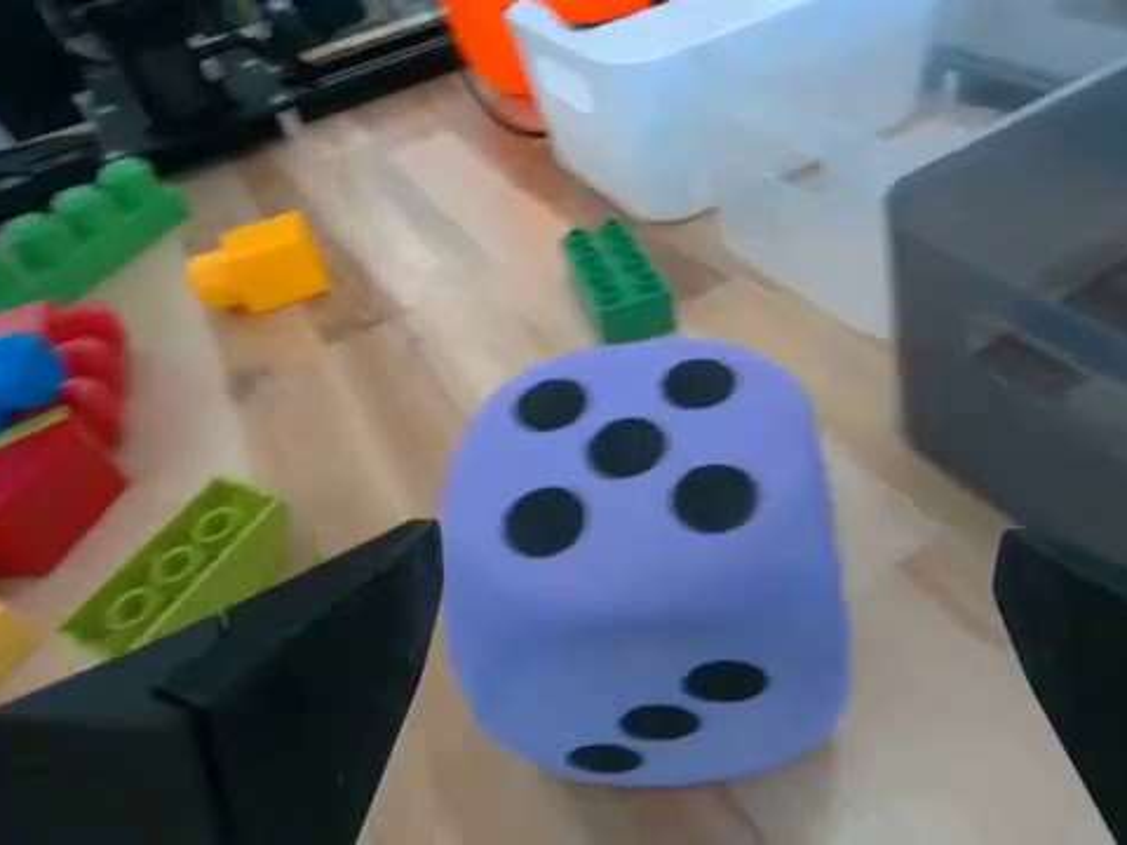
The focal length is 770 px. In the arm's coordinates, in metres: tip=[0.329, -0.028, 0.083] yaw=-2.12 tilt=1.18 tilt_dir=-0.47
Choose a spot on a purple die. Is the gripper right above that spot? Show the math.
Purple die: pixel (646, 620)
Going straight down, the gripper lands at: (770, 815)
Offset right in the picture ≈ -0.015 m
Offset up in the picture ≈ 0.006 m
Picture right, in the arm's axes = (cos(yaw), sin(yaw)) = (cos(-2.12), sin(-2.12)) = (-0.522, -0.853)
Picture up, in the arm's axes = (-sin(yaw), cos(yaw)) = (0.853, -0.522)
Move = offset right × picture right + offset up × picture up = -0.015 × (-0.522, -0.853) + 0.006 × (0.853, -0.522) = (0.013, 0.010) m
New position = tip + move = (0.329, -0.028) + (0.013, 0.010) = (0.342, -0.018) m
Length of the move = √(0.013² + 0.010²) = 0.016 m
Lined up (within 0.02 m)? 0.016 < 0.02, so yes
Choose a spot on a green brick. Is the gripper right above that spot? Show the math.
Green brick: pixel (621, 289)
Going straight down, the gripper lands at: (770, 815)
Offset right in the picture ≈ -0.037 m
Offset up in the picture ≈ 0.191 m
Picture right, in the arm's axes = (cos(yaw), sin(yaw)) = (cos(-2.12), sin(-2.12)) = (-0.522, -0.853)
Picture up, in the arm's axes = (-sin(yaw), cos(yaw)) = (0.853, -0.522)
Move = offset right × picture right + offset up × picture up = -0.037 × (-0.522, -0.853) + 0.191 × (0.853, -0.522) = (0.182, -0.068) m
New position = tip + move = (0.329, -0.028) + (0.182, -0.068) = (0.511, -0.096) m
Length of the move = √(0.182² + (-0.068)²) = 0.194 m
Lined up (within 0.02 m)? 0.194 ≥ 0.02, so no
